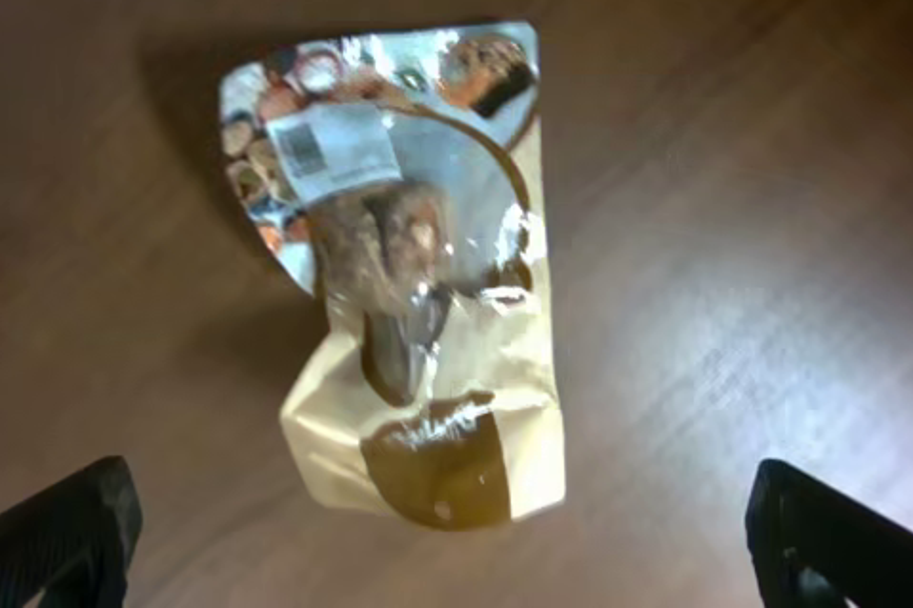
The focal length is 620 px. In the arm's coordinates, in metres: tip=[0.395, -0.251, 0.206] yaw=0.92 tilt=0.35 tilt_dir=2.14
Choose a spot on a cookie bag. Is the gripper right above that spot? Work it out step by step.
Cookie bag: pixel (380, 122)
Spot straight below the gripper: (396, 304)
Gap right in the image ≈ -0.007 m
Gap up in the image ≈ 0.078 m
Image right, in the arm's axes = (cos(yaw), sin(yaw)) = (cos(0.92), sin(0.92)) = (0.606, 0.796)
Image up, in the arm's axes = (-sin(yaw), cos(yaw)) = (-0.796, 0.606)
Move = gap right × image right + gap up × image up = -0.007 × (0.606, 0.796) + 0.078 × (-0.796, 0.606) = (-0.066, 0.042) m
Target = tip + move = (0.395, -0.251) + (-0.066, 0.042) = (0.329, -0.209) m
Length of the move = √((-0.066)² + 0.042²) = 0.078 m
Lined up (within 0.02 m)? 0.078 ≥ 0.02, so no
